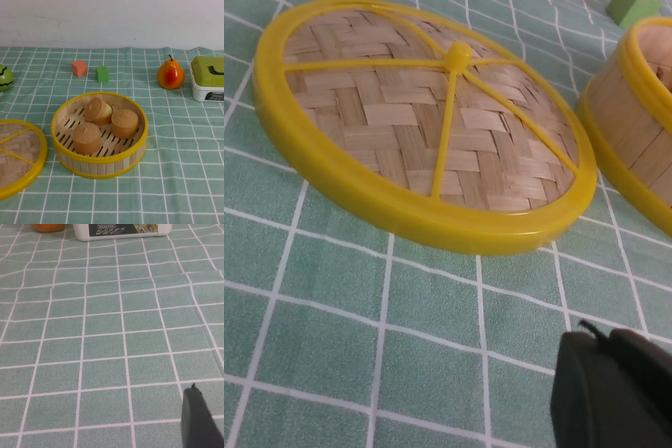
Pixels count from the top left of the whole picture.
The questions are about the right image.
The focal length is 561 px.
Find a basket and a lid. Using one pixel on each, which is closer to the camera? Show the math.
Basket: at (670, 168), depth ≈ 34.4 cm
Lid: at (425, 119), depth ≈ 29.6 cm
Comparison: 29.6 < 34.4
Answer: lid
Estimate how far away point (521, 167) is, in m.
0.306
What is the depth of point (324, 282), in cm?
23.9
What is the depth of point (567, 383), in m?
0.109
